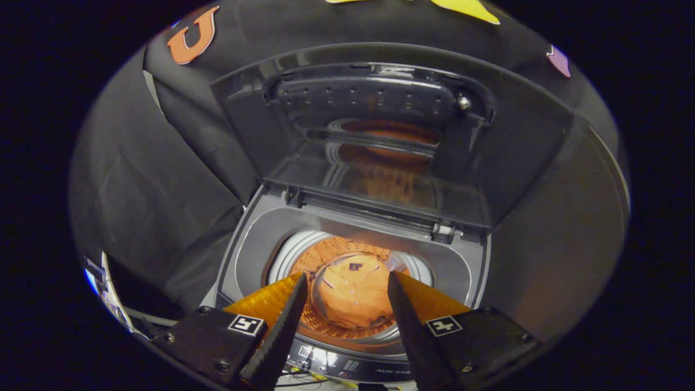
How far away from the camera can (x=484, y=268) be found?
6.34 inches

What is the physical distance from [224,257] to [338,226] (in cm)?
17.8

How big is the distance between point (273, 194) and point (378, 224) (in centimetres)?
16.6

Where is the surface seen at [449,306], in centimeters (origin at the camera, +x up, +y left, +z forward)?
(-7.4, -5.9, 7.9)

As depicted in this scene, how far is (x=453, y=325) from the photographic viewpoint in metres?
0.05

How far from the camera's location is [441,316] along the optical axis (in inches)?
2.76

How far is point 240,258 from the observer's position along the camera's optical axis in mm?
224

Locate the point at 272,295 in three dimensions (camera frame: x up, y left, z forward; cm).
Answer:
(-7.5, 5.0, 10.1)

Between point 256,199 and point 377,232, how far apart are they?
7.45 inches

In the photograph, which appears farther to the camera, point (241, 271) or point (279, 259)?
point (279, 259)

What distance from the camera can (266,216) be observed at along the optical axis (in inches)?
10.21

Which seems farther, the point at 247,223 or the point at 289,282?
the point at 247,223

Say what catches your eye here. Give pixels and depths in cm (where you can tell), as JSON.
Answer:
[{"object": "washer", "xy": [247, 251], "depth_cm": 23.7}, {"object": "drum", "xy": [290, 251]}]

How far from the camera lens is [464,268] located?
173 millimetres

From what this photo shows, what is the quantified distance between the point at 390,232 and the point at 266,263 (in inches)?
7.88

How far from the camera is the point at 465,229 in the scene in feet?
0.64

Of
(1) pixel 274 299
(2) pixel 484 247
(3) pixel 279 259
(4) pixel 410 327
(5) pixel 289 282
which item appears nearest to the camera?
(4) pixel 410 327

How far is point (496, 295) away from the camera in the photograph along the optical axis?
138 mm
